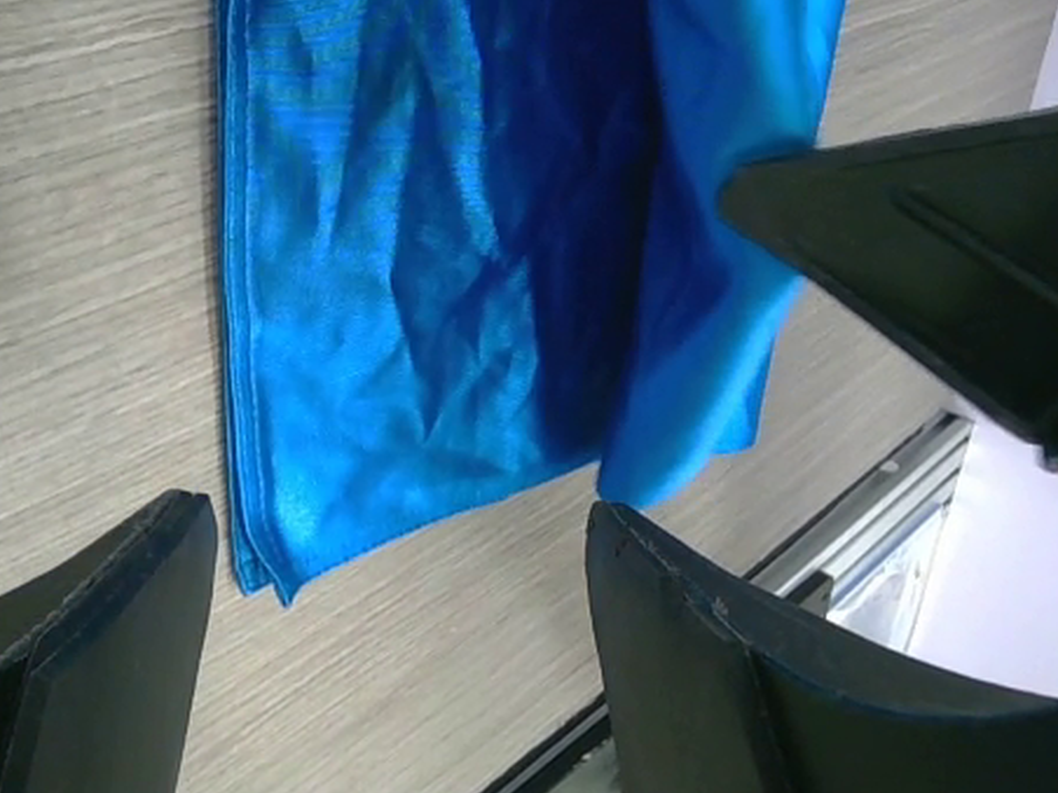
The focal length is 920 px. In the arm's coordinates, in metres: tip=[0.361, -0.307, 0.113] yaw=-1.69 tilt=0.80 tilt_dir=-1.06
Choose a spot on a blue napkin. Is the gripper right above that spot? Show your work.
Blue napkin: pixel (511, 47)
Where the gripper would land: (133, 335)
Offset right in the picture ≈ 0.117 m
Offset up in the picture ≈ 0.058 m
Picture right, in the arm's axes = (cos(yaw), sin(yaw)) = (cos(-1.69), sin(-1.69)) = (-0.119, -0.993)
Picture up, in the arm's axes = (-sin(yaw), cos(yaw)) = (0.993, -0.119)
Move = offset right × picture right + offset up × picture up = 0.117 × (-0.119, -0.993) + 0.058 × (0.993, -0.119) = (0.044, -0.123) m
Target = tip + move = (0.361, -0.307) + (0.044, -0.123) = (0.405, -0.430) m
Length of the move = √(0.044² + (-0.123)²) = 0.131 m
Lined up (within 0.02 m)? 0.131 ≥ 0.02, so no
